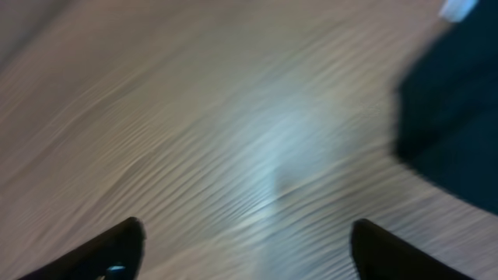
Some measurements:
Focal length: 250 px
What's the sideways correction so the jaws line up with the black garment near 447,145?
178 mm to the right or so.
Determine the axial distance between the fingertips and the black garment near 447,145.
Approximately 131 mm.
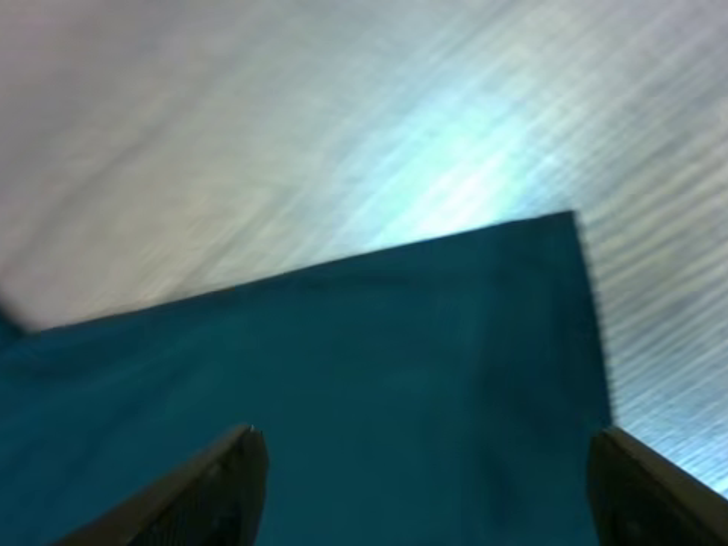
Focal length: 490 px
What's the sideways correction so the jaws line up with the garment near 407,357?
11 mm to the left or so.
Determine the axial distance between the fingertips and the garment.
Approximately 165 mm.
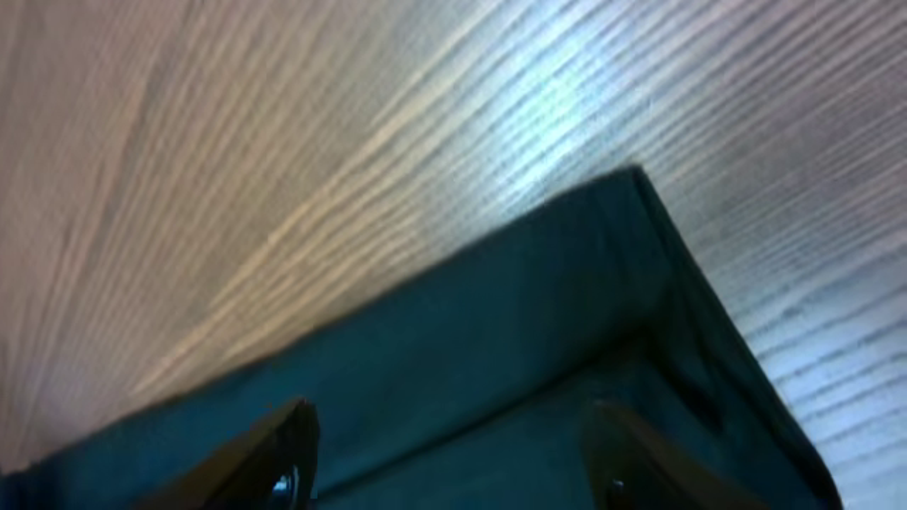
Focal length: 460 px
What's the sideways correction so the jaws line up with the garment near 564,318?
53 mm to the right or so.
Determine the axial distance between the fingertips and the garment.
Approximately 110 mm.
